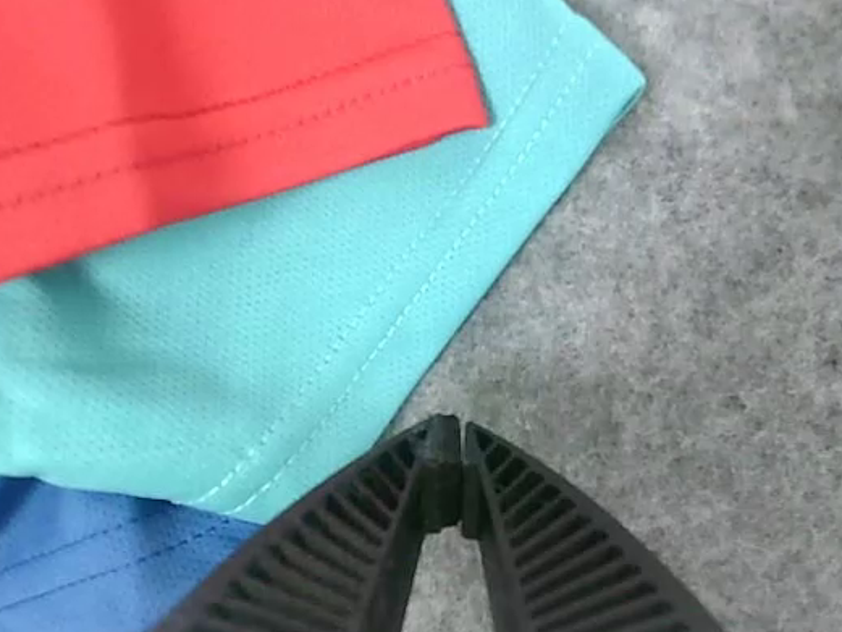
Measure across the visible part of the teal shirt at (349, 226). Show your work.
Actual span ≈ 12.8 cm
Edges: (38, 477), (596, 29)
Span in pixels = √((596 - 38)² + (477 - 29)²) = 716 px
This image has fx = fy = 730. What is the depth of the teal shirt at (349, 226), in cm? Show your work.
Depth = focal length × actual span / span in pixels = 730 × 12.8 / 716 = 13.1 cm
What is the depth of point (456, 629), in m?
0.131
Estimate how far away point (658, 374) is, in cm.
13.6
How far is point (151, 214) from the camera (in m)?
0.129
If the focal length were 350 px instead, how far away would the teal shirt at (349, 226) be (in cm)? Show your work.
Depth = focal length × actual span / span in pixels = 350 × 12.8 / 716 = 6.3 cm
